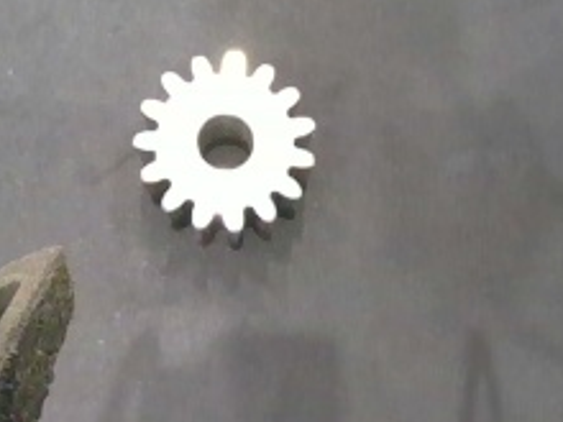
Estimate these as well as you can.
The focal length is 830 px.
How far is the spot at pixel (548, 282) from the point at (226, 139)? ~11.3 cm
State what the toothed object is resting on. The gear is resting on a grey surface.
Give me the depth of the point at (226, 139). ~25.8 cm
If I'm looking through this camera, how far away is the spot at pixel (339, 139)? ~26.9 cm
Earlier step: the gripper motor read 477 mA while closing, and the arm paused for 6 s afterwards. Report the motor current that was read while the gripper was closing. 477 mA
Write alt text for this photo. A bright white gear with a round central hole rests on a plain grey surface, with part of a rough, brownish object at the left edge.
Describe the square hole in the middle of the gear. The hole in the middle of the gear is round, not square.
